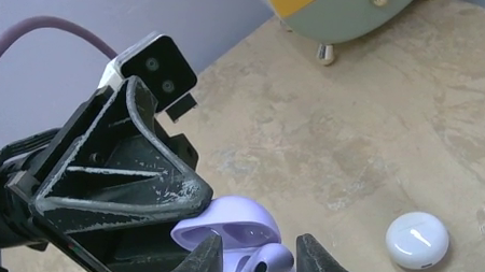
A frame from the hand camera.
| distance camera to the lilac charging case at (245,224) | 6.2 in. |
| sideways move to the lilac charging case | 0.2 in left. |
